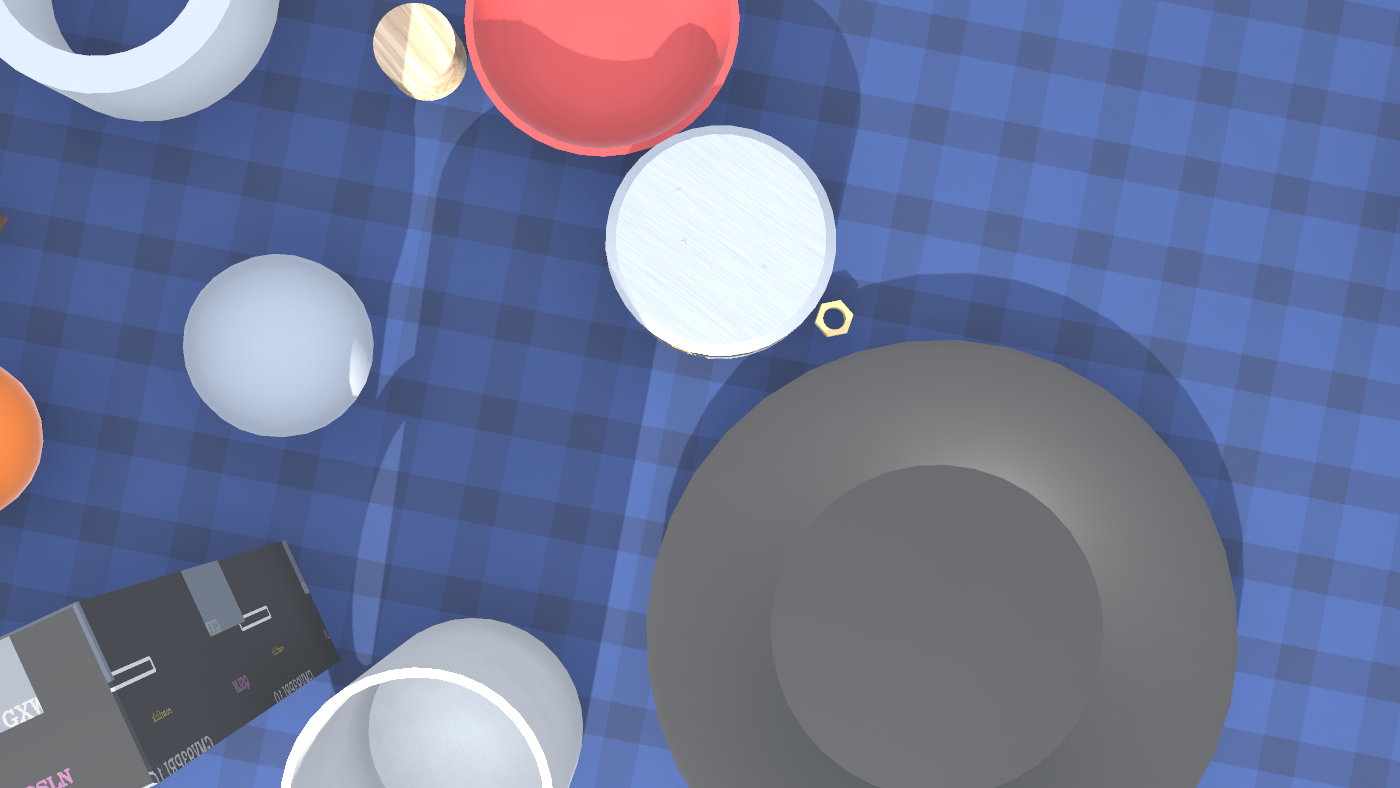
Calculate the distance from the can at (720, 241) to the ball at (278, 345). Answer in centimeters.

16.0

what is distance of the can at (720, 241) to the camera
Answer in centimeters.

52.0

Could you estimate how far the plate at (941, 587) is from the camera in centimeters?

54.9

How far from the camera would you say the point at (781, 332) is in centimeters?

52.2

What's the spatial distance between the cylinder at (420, 51) and the point at (1189, 566) in centimeters?

34.8

Camera-to-point at (702, 732) range in centimeters?

53.9

What's the camera's distance to the ball at (278, 345) in centimeters?

48.9

How far off is the cylinder at (420, 51) from whoever took this picture in centimeters?

53.0

